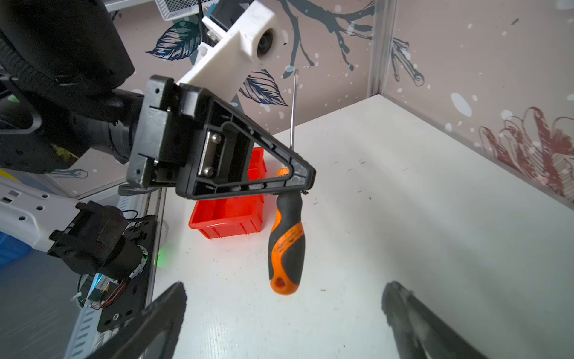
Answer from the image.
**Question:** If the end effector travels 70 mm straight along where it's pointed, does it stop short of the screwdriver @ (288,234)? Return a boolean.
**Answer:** False

